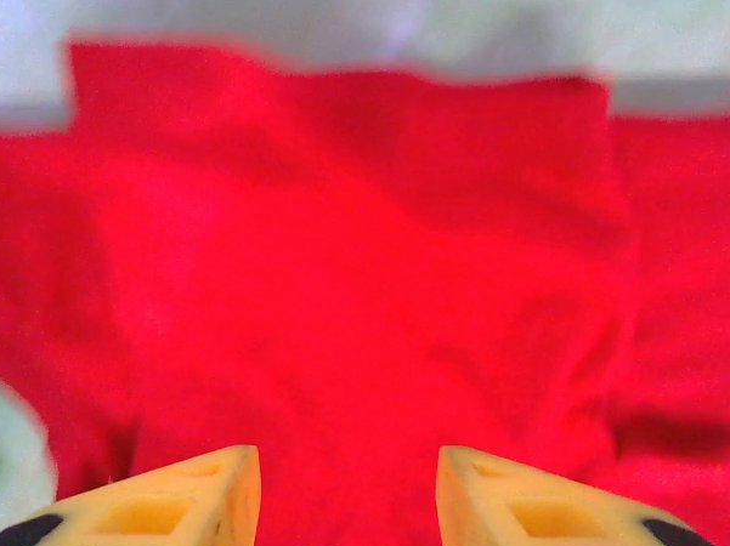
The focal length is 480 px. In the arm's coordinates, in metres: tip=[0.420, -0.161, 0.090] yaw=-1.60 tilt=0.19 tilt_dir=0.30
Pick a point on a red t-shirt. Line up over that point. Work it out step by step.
Red t-shirt: pixel (354, 268)
Where the gripper would land: (361, 315)
Offset right in the image ~ -0.003 m
Offset up in the image ~ 0.016 m
Image right, in the arm's axes = (cos(yaw), sin(yaw)) = (cos(-1.60), sin(-1.60)) = (-0.029, -1.000)
Image up, in the arm's axes = (-sin(yaw), cos(yaw)) = (1.000, -0.029)
Move = offset right * image right + offset up * image up = -0.003 * (-0.029, -1.000) + 0.016 * (1.000, -0.029) = (0.016, 0.003) m
Target = tip + move = (0.420, -0.161) + (0.016, 0.003) = (0.436, -0.158) m
Length of the move = sqrt(0.016**2 + 0.003**2) = 0.016 m
Lined up to begin with (within 0.02 m)? 0.016 < 0.02, so yes
